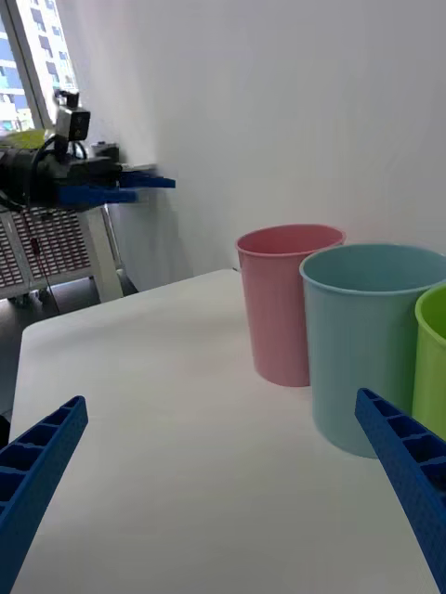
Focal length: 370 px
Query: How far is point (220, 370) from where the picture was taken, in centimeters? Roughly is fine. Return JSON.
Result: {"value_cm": 62}
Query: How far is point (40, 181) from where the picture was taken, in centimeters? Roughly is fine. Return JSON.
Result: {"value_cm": 52}
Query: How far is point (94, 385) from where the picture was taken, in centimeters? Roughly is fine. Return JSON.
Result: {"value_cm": 63}
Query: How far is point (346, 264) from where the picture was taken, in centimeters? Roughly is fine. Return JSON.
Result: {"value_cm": 47}
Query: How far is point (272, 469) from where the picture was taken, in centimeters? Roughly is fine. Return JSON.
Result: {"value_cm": 43}
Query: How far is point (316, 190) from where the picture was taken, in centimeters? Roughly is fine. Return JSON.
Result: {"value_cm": 66}
